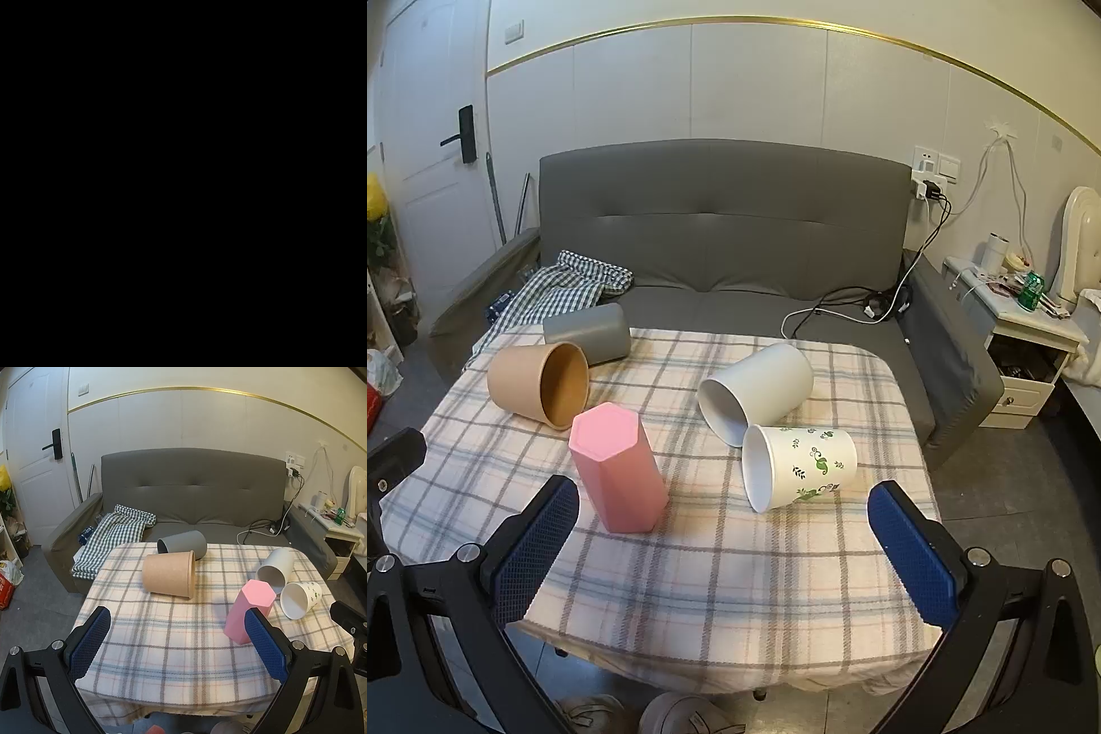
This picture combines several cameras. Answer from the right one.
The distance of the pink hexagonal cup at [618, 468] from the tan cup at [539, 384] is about 14 cm.
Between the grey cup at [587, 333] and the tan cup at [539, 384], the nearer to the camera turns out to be the tan cup.
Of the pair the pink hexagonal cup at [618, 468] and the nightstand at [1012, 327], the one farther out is the nightstand.
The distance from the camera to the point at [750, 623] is 20 cm.
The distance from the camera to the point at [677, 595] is 21 cm.
